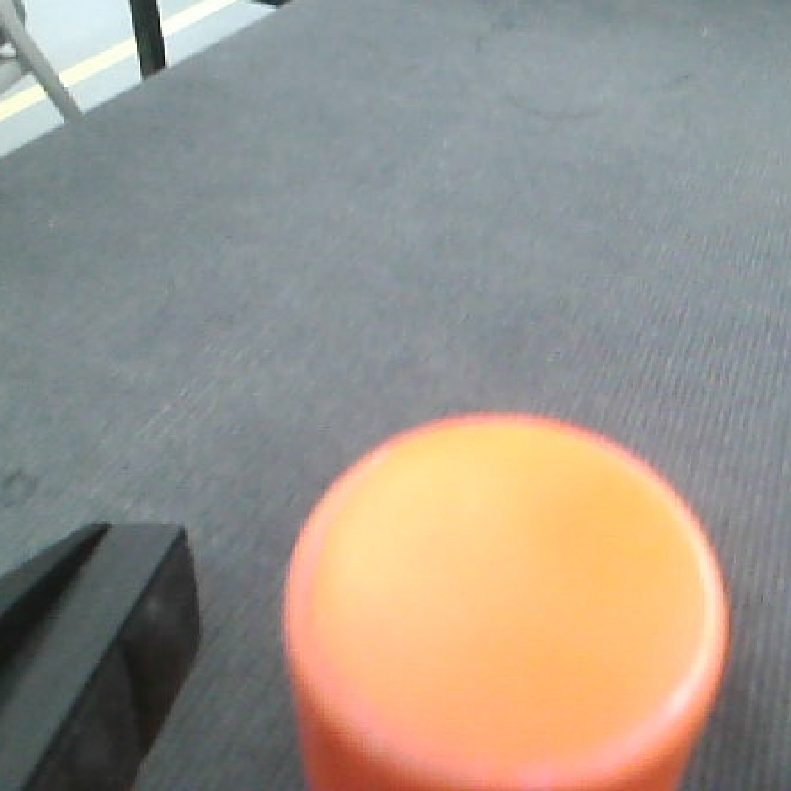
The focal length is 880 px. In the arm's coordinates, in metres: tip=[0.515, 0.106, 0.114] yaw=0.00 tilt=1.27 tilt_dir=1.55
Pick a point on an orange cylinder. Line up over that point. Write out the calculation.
Orange cylinder: at (509, 587)
Spot straight below the gripper: (499, 546)
Gap right in the image ≈ -0.001 m
Gap up in the image ≈ -0.022 m
Image right, in the arm's axes = (cos(yaw), sin(yaw)) = (cos(0.00), sin(0.00)) = (1.000, 0.000)
Image up, in the arm's axes = (-sin(yaw), cos(yaw)) = (0.000, 1.000)
Move = gap right × image right + gap up × image up = -0.001 × (1.000, 0.000) + (-0.022) × (0.000, 1.000) = (-0.001, -0.022) m
New position = tip + move = (0.515, 0.106) + (-0.001, -0.022) = (0.514, 0.084) m
Length of the move = √((-0.001)² + (-0.022)²) = 0.022 m
Lined up before moving (within 0.02 m)? 0.022 ≥ 0.02, so no
